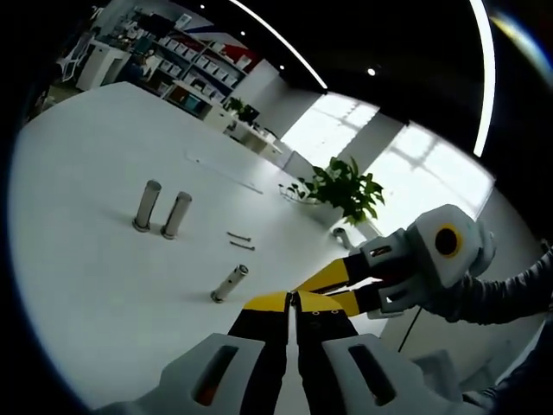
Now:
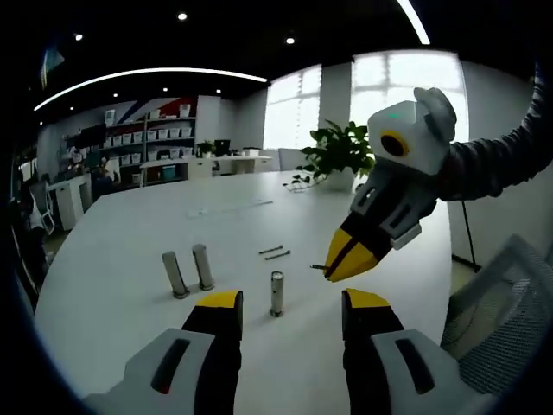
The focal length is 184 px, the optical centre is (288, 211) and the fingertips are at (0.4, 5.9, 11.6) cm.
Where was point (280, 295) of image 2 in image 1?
[232, 286]
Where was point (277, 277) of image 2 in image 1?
[242, 273]
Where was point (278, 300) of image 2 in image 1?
[226, 289]
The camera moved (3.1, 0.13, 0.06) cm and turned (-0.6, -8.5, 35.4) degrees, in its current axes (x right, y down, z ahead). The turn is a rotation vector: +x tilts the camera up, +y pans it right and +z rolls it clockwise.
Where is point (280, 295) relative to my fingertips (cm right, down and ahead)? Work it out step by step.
In image 1: (232, 286)
Lens distortion: small
Without the rotation = (232, 286) rotated by (0.6, 8.5, -35.4) degrees = (311, 293)
Shift in x = 311 − 280 = 31 px
Pixels from centre = 311 − 288 = 23 px
Depth = (focal length × move right − pixels from centre × move ahead) ÷ shift = (184 × 3.1 − 23 × 0.06) ÷ 31 = (570.4 − 1.38) ÷ 31 = 569.02 ÷ 31 = 18.4 cm
Right of the camera ≈ -0.9 cm
Down from the camera ≈ 9.0 cm
From the fingertips = (right, down, depth) − fingertips = (-0.9, 9.0, 18.4) − (0.4, 5.9, 11.6) = (-1.3, 3.1, 6.8) cm
Between the fingers? no
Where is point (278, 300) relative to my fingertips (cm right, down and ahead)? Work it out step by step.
In image 1: (226, 289)
Lens distortion: small
Without the rotation = (226, 289) rotated by (0.6, 8.5, -35.4) degrees = (308, 298)
Shift in x = 308 − 278 = 30 px
Pixels from centre = 308 − 288 = 20 px
Depth = (focal length × move right − pixels from centre × move ahead) ÷ shift = (184 × 3.1 − 20 × 0.06) ÷ 30 = (570.4 − 1.2) ÷ 30 = 569.2 ÷ 30 = 19.0 cm
Right of the camera ≈ -1.2 cm
Down from the camera ≈ 10.1 cm
From the fingertips = (right, down, depth) − fingertips = (-1.2, 10.1, 19.0) − (0.4, 5.9, 11.6) = (-1.6, 4.2, 7.4) cm
Between the fingers? no
